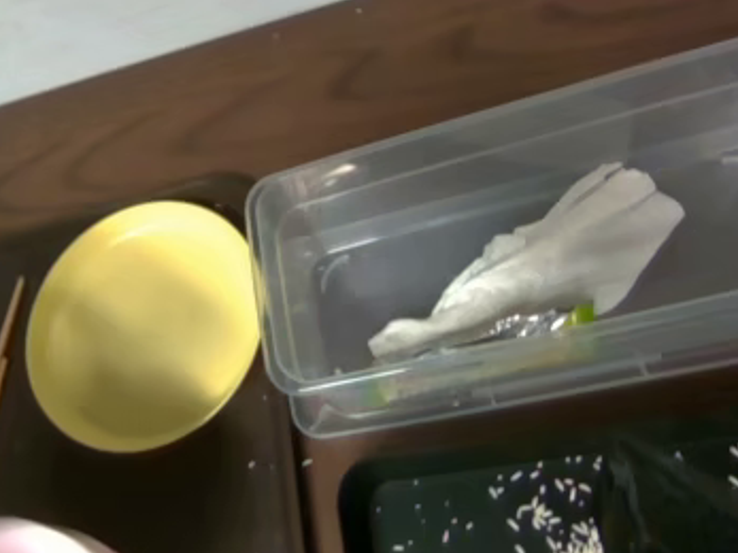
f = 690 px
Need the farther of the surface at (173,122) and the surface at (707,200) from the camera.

The surface at (173,122).

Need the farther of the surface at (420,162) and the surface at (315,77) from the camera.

The surface at (315,77).

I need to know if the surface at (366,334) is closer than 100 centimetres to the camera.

Yes.

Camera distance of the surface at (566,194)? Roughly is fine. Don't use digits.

Forty-six centimetres.

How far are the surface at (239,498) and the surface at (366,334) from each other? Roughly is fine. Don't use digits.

Thirteen centimetres.

